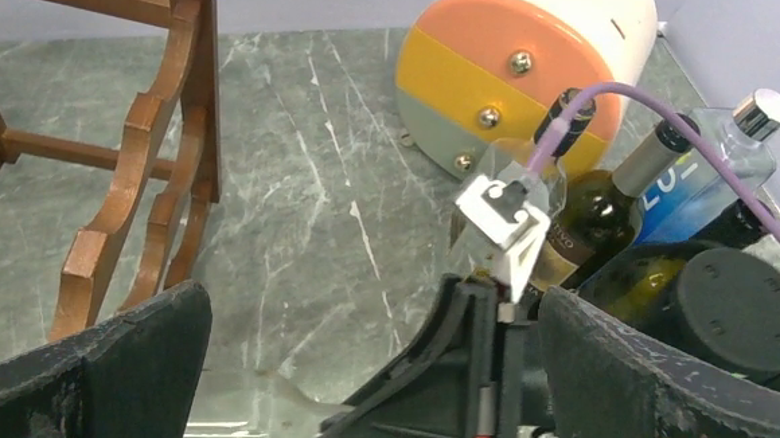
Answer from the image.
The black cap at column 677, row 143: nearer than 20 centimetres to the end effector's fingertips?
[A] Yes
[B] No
B
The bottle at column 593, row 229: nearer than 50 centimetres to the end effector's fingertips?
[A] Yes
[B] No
A
